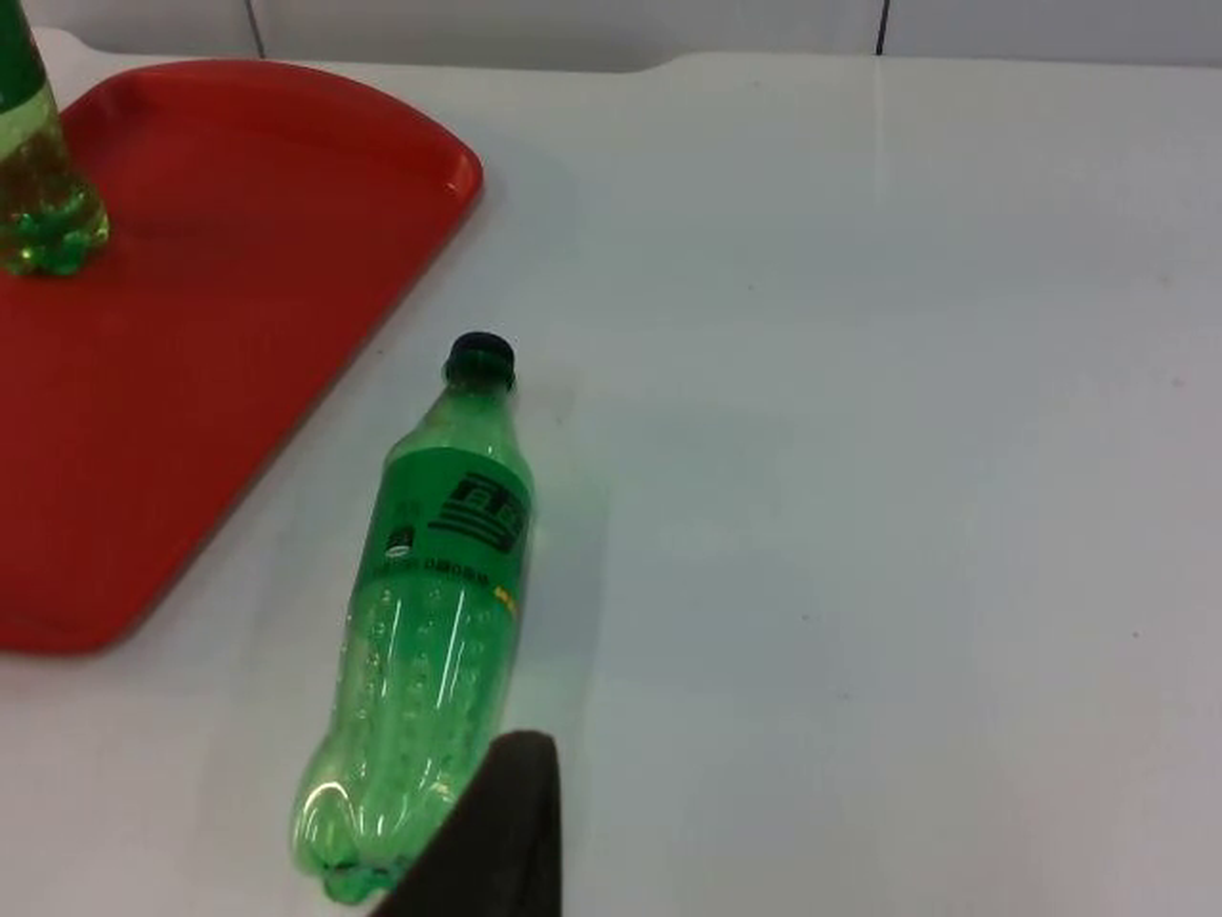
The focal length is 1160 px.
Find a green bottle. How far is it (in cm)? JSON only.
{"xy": [430, 639], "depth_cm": 39.4}
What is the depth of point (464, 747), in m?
0.385
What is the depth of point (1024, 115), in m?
0.677
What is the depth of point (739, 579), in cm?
47.3
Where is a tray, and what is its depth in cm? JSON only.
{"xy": [281, 195], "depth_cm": 64.0}
